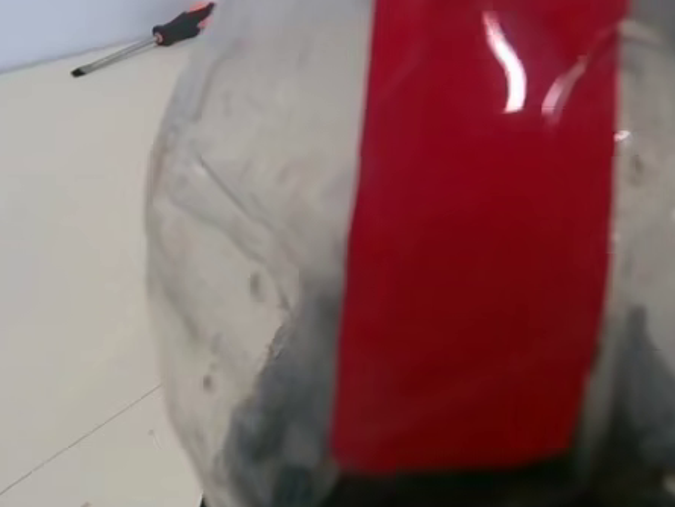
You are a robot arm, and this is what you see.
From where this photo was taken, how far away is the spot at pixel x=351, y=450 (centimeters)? 12.2
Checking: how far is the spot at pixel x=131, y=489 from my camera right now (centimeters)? 20.4
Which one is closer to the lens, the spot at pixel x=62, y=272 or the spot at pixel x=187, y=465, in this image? spot at pixel x=187, y=465
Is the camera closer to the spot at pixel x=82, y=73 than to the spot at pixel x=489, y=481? No
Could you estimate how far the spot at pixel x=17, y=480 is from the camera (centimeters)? 20.9
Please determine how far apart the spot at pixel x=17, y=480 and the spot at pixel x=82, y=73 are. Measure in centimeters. 42.9
